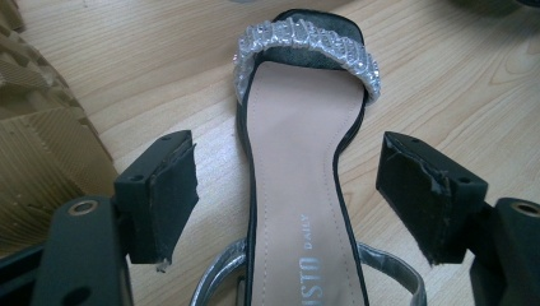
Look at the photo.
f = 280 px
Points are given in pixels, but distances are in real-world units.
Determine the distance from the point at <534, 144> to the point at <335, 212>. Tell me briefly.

roughly 21.3 cm

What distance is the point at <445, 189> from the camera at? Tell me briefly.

I'd estimate 7.4 cm.

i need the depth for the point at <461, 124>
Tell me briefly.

About 22.0 cm from the camera.

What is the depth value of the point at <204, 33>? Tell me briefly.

The point at <204, 33> sits about 20.0 cm away.

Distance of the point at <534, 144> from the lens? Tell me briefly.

22.8 cm from the camera.

